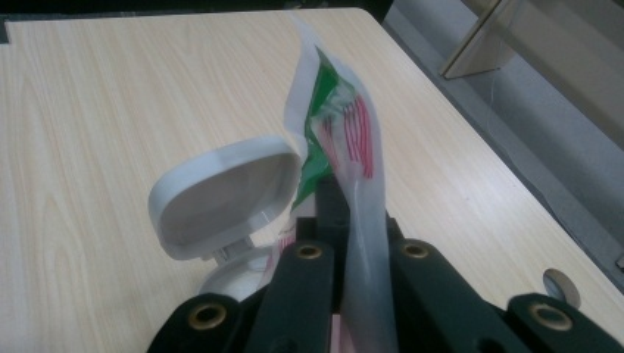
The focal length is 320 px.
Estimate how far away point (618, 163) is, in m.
1.722
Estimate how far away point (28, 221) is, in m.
0.256
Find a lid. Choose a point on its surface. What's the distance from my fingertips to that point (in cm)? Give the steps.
Where the fingertips would meet: at (336, 194), depth ≈ 11.2 cm
Lid: at (220, 196), depth ≈ 14.5 cm
Ahead = object depth - fingertip depth = 14.5 - 11.2 = 3.3 cm
Right of the fingertips ≈ -5.0 cm
Down from the fingertips ≈ 0.3 cm
Total distance = sqrt(ahead^2 + right^2 + down^2) = sqrt(3.3^2 + (-5.0)^2 + 0.3^2) = 6.0 cm
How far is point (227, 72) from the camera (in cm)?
40.5
